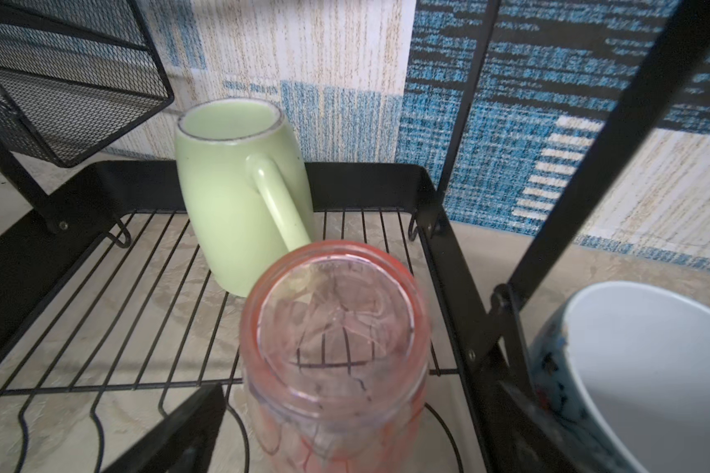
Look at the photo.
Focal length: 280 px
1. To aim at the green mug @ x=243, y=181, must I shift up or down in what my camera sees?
up
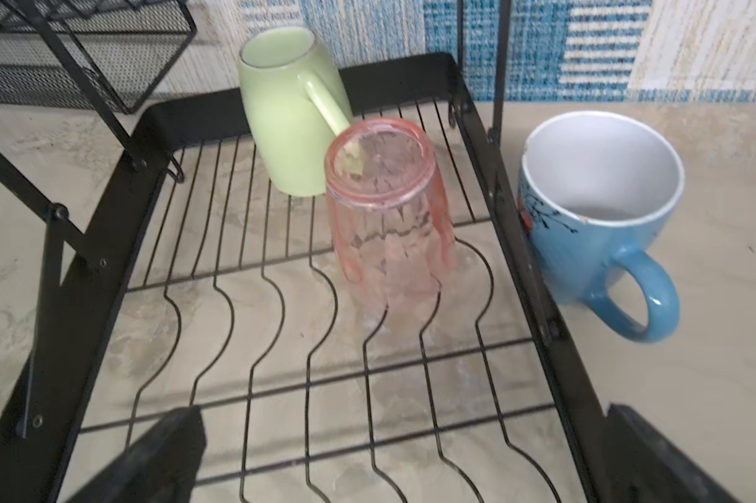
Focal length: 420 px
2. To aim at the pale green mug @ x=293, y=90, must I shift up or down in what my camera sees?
up
